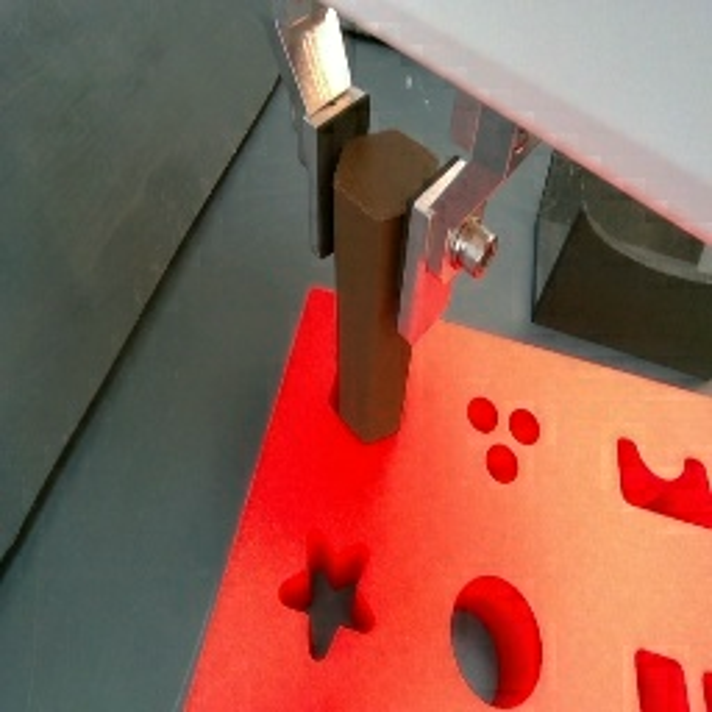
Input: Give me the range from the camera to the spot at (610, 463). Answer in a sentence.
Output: In this image, the depth of the spot at (610, 463) is roughly 200 millimeters.
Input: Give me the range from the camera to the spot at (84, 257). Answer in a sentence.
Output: In this image, the depth of the spot at (84, 257) is roughly 252 millimeters.
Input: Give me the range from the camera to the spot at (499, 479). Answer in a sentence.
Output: In this image, the depth of the spot at (499, 479) is roughly 208 millimeters.
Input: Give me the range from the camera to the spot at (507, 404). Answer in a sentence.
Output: In this image, the depth of the spot at (507, 404) is roughly 211 millimeters.
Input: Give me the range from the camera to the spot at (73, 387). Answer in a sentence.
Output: In this image, the depth of the spot at (73, 387) is roughly 241 millimeters.
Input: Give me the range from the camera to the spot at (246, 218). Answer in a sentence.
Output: In this image, the depth of the spot at (246, 218) is roughly 330 millimeters.
